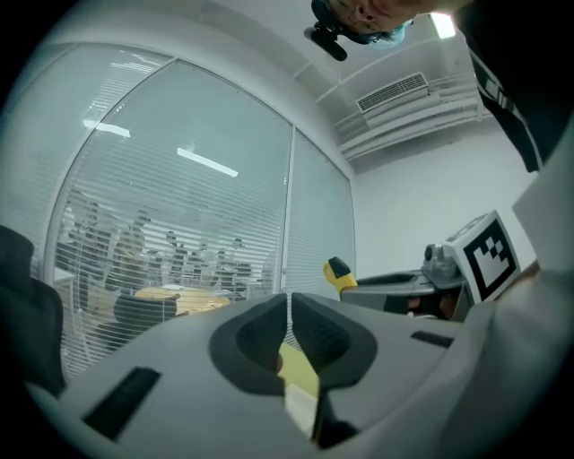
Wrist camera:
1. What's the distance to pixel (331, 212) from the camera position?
It's about 1162 mm away.
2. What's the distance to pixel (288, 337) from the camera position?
It's about 646 mm away.
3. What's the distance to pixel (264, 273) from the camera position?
It's about 642 mm away.
